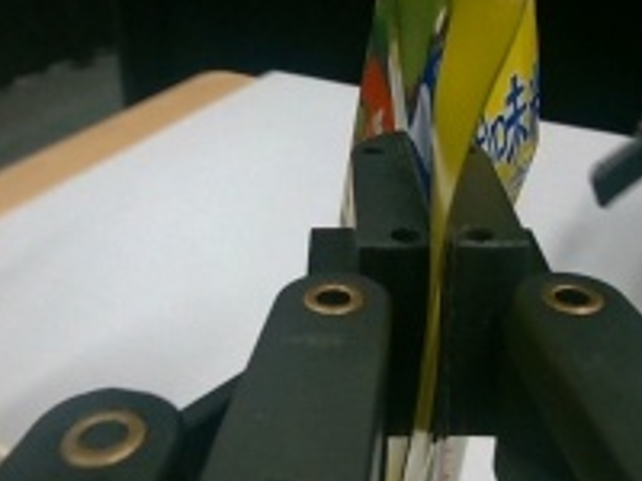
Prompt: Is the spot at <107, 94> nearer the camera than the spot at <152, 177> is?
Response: Nope

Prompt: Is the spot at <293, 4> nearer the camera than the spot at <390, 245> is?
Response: Nope

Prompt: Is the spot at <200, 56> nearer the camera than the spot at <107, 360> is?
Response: Nope

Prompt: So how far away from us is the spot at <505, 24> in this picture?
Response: 8.0 cm

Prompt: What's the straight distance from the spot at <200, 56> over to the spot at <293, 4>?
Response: 35.4 cm

